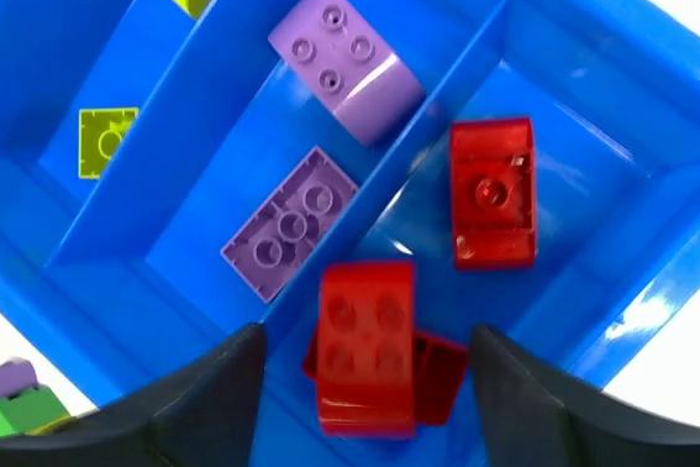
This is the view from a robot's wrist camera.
**Suppose the image is rotated so its right edge becomes the top edge. Would the green lego at (36, 407) be above or below the purple lego at (351, 69)?**
Below.

**Would moving the purple lego at (351, 69) a bit to the left, as the camera sees it, bring it sideways closer to the green lego at (36, 407)?**
Yes.

**Sweeping your eyes across from the right edge, would the blue tray at (108, 269) be seen before or after the midpoint?**
After.

